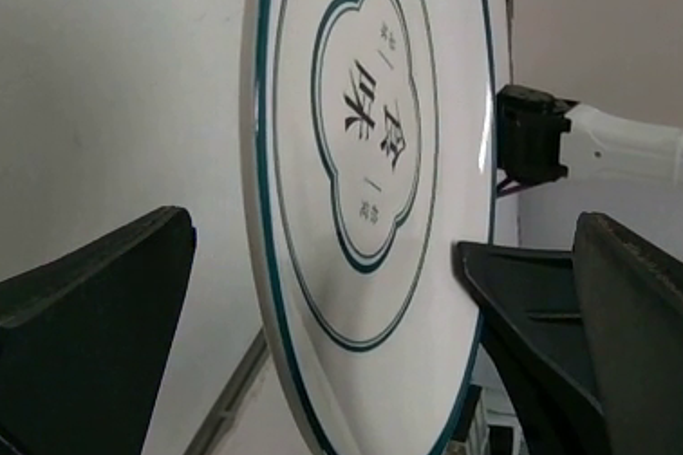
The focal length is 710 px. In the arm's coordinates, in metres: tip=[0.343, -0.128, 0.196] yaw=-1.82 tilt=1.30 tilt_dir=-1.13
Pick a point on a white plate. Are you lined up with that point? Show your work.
White plate: at (367, 85)
Spot straight below the gripper: (332, 219)
Error right in the picture: about 0.023 m
Error up in the picture: about 0.026 m
Picture right, in the arm's axes = (cos(yaw), sin(yaw)) = (cos(-1.82), sin(-1.82)) = (-0.247, -0.969)
Picture up, in the arm's axes = (-sin(yaw), cos(yaw)) = (0.969, -0.247)
Move = error right * picture right + error up * picture up = 0.023 * (-0.247, -0.969) + 0.026 * (0.969, -0.247) = (0.020, -0.029) m
New position = tip + move = (0.343, -0.128) + (0.020, -0.029) = (0.363, -0.157) m
Distance to move = sqrt(0.020^2 + (-0.029)^2) = 0.035 m
Lined up (within 0.02 m)? 0.035 >= 0.02, so no
